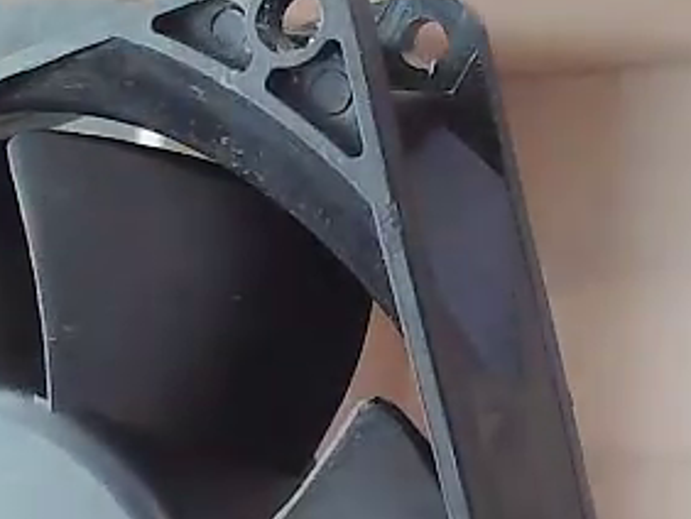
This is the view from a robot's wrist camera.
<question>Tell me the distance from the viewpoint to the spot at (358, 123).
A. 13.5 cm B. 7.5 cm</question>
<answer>A</answer>
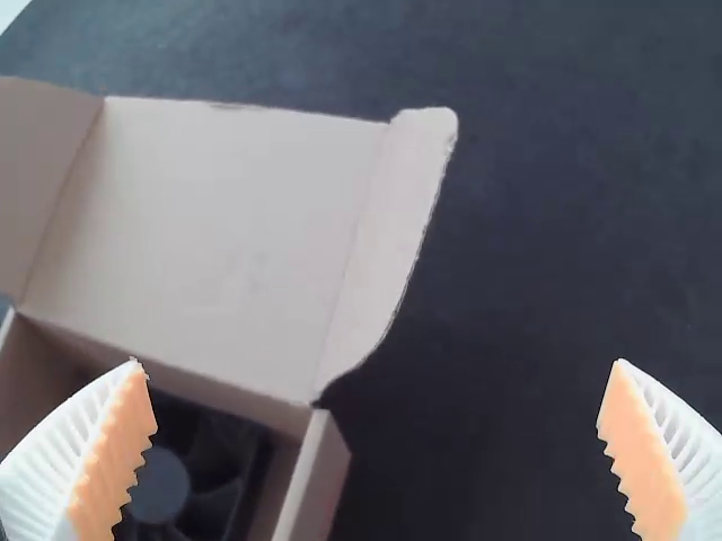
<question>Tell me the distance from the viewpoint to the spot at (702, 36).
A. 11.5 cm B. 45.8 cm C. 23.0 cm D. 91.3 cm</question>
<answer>B</answer>
